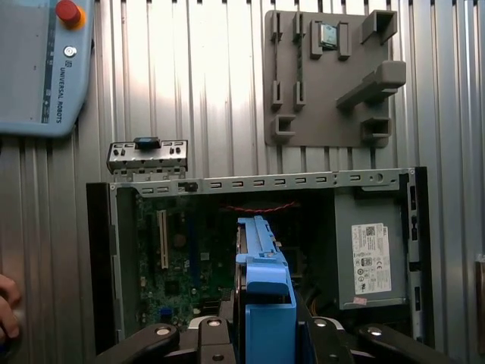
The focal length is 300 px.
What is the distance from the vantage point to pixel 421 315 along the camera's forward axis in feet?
1.080

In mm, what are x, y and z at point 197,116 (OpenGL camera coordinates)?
(-72, 111, -477)

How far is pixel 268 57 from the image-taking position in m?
0.480

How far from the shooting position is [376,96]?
1.561ft

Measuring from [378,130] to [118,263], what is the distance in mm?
416

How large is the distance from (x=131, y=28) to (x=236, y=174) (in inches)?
11.21

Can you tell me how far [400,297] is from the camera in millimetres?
337

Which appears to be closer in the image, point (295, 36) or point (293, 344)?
point (293, 344)

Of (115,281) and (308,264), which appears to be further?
(308,264)

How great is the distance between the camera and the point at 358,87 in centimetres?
41.6

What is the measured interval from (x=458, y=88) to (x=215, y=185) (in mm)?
484

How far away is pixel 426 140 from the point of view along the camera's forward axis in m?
0.509

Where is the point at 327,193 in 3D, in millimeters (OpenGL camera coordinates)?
(99, -9, -350)

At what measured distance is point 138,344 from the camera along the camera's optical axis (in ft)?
0.305

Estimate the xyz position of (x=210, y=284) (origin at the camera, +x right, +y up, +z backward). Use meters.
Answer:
(-0.048, -0.151, -0.459)

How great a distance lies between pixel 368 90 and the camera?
1.316ft

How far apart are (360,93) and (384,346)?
38.7 cm

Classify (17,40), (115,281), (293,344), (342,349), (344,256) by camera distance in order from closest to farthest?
(342,349) → (293,344) → (115,281) → (344,256) → (17,40)

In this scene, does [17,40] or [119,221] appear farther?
[17,40]

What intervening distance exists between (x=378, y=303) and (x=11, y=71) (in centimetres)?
57.4

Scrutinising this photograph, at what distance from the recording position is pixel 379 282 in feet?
1.100

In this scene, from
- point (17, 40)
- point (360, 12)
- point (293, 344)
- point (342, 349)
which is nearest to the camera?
point (342, 349)

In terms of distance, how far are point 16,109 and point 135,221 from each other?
0.759 ft
